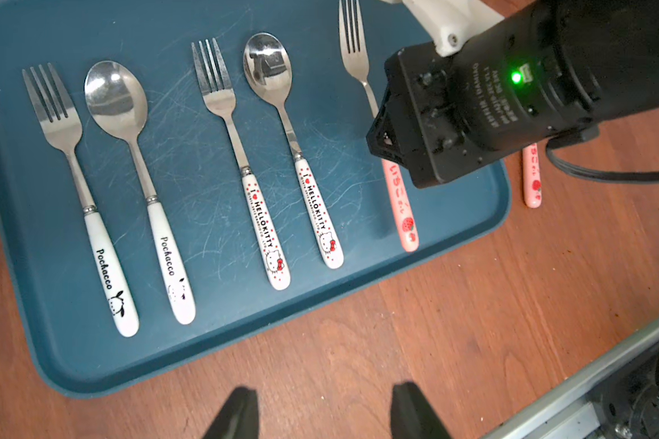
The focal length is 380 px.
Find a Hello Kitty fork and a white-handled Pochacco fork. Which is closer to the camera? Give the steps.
Hello Kitty fork: at (240, 158), depth ≈ 28.6 cm
White-handled Pochacco fork: at (108, 269), depth ≈ 24.5 cm
Depths: 24.5 < 28.6
Closer to the camera: white-handled Pochacco fork
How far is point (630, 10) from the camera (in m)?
0.133
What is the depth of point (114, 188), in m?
0.264
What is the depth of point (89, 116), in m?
0.269
